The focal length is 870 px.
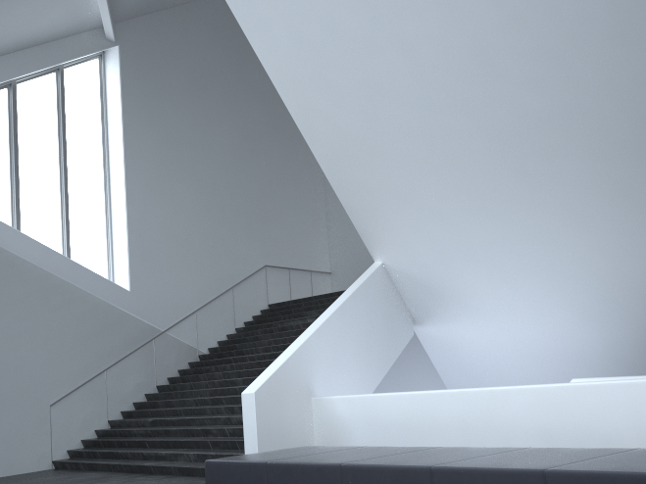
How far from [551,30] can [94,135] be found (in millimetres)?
13139

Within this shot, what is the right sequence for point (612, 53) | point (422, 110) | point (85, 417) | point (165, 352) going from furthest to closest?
point (165, 352)
point (85, 417)
point (422, 110)
point (612, 53)

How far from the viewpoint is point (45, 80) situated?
64.9 ft

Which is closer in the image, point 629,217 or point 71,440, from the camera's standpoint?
point 629,217

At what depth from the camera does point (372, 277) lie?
17.5 metres

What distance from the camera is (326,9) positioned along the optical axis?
1260 cm

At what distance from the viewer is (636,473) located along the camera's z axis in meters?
5.84

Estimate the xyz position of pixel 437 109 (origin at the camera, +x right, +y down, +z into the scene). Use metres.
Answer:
(1.70, -1.97, 12.90)

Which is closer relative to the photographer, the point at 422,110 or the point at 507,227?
the point at 422,110

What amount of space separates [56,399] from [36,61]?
7.13 m

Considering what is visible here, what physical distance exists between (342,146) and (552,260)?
4132 mm

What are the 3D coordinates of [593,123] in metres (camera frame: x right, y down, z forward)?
(3.51, -1.53, 11.19)

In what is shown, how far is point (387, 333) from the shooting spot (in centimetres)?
1790

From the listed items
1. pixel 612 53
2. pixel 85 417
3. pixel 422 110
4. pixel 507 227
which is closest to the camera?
pixel 612 53

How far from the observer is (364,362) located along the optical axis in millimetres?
16572

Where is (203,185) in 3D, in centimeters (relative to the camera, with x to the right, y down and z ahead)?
(-309, -146, 2281)

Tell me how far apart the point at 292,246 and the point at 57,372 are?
30.6ft

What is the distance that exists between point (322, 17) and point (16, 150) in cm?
882

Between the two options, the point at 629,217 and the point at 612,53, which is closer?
the point at 612,53

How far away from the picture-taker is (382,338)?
57.8ft

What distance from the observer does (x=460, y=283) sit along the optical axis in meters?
16.9

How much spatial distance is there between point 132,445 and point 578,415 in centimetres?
937

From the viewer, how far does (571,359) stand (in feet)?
54.5
